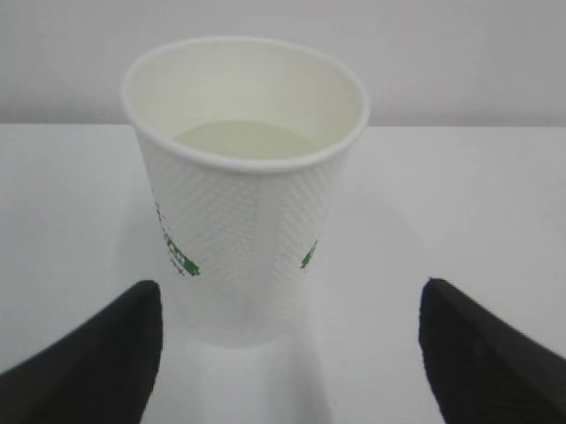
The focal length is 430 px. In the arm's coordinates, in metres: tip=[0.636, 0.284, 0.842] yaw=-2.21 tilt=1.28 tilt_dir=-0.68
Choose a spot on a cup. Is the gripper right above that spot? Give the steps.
Cup: pixel (243, 221)
Going straight down, the gripper lands: below the picture
Gap right in the picture ≈ -0.016 m
Gap up in the picture ≈ 0.016 m
Picture right, in the arm's axes = (cos(yaw), sin(yaw)) = (cos(-2.21), sin(-2.21)) = (-0.597, -0.803)
Picture up, in the arm's axes = (-sin(yaw), cos(yaw)) = (0.803, -0.597)
Move = gap right * picture right + gap up * picture up = -0.016 * (-0.597, -0.803) + 0.016 * (0.803, -0.597) = (0.022, 0.003) m
Target = tip + move = (0.636, 0.284) + (0.022, 0.003) = (0.658, 0.287) m
Distance to move = sqrt(0.022^2 + 0.003^2) = 0.022 m
Lined up (within 0.02 m)? 0.022 >= 0.02, so no
